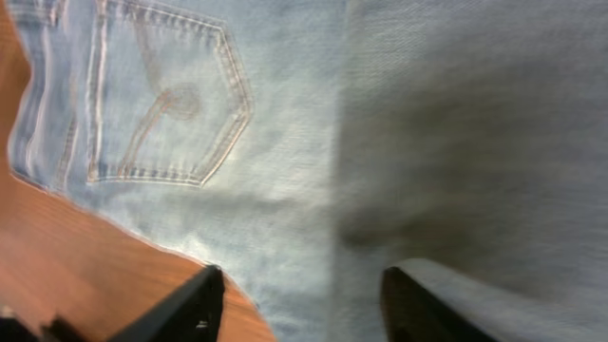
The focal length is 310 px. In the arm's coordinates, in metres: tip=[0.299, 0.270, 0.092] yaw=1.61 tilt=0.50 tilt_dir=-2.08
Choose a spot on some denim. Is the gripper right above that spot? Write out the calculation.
Denim: pixel (191, 95)
Where the gripper would land: (374, 201)
Error right in the picture: about -0.130 m
Error up in the picture: about 0.064 m
Picture right, in the arm's axes = (cos(yaw), sin(yaw)) = (cos(1.61), sin(1.61)) = (-0.039, 0.999)
Picture up, in the arm's axes = (-sin(yaw), cos(yaw)) = (-0.999, -0.039)
Move = error right * picture right + error up * picture up = -0.130 * (-0.039, 0.999) + 0.064 * (-0.999, -0.039) = (-0.059, -0.132) m
Goal = tip + move = (0.299, 0.270) + (-0.059, -0.132) = (0.240, 0.138) m
Length of the move = sqrt((-0.059)^2 + (-0.132)^2) = 0.145 m
Lined up (within 0.02 m)? 0.145 >= 0.02, so no
